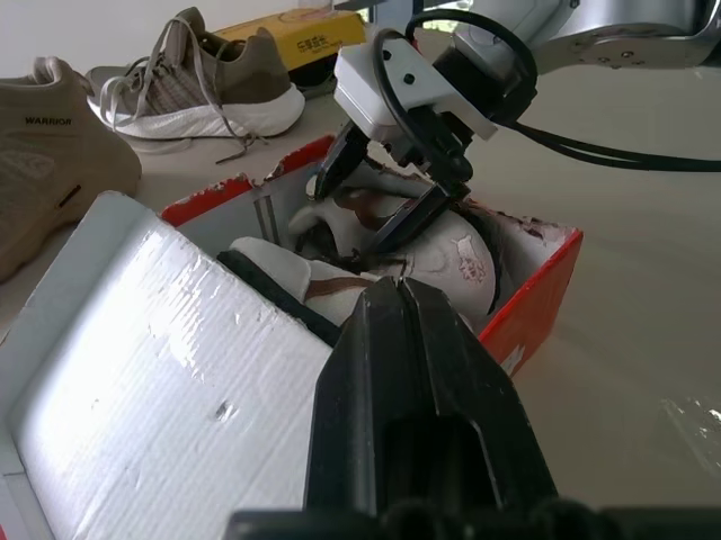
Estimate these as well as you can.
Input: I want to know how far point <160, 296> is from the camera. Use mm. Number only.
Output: 199
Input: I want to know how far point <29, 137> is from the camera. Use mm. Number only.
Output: 302
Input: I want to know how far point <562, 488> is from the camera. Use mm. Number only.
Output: 197
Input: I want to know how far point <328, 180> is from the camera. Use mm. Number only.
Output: 264
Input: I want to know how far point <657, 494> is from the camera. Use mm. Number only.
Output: 193
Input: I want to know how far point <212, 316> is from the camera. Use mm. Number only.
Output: 180
